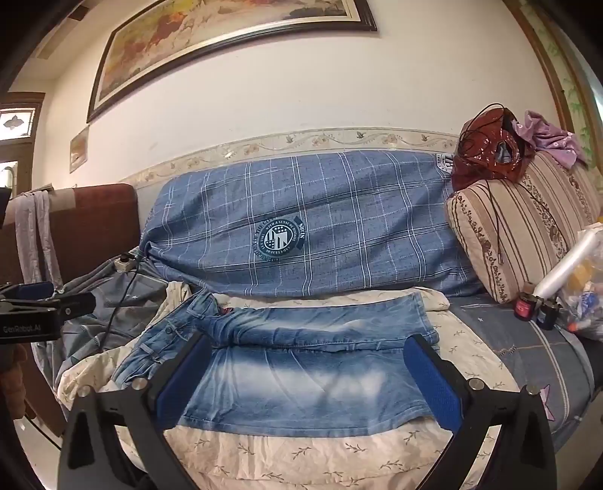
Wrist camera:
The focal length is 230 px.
excess range of point (186, 92) relative to point (258, 223): 14.0 centimeters
point (182, 337) depth value: 42.4 centimeters
point (332, 137) depth value: 86.9 centimeters
camera distance difference point (368, 277) vs point (264, 430): 32.9 centimeters
point (387, 286) depth from viewpoint: 57.8 centimeters
spatial distance point (182, 337) to point (387, 286): 50.6 centimeters
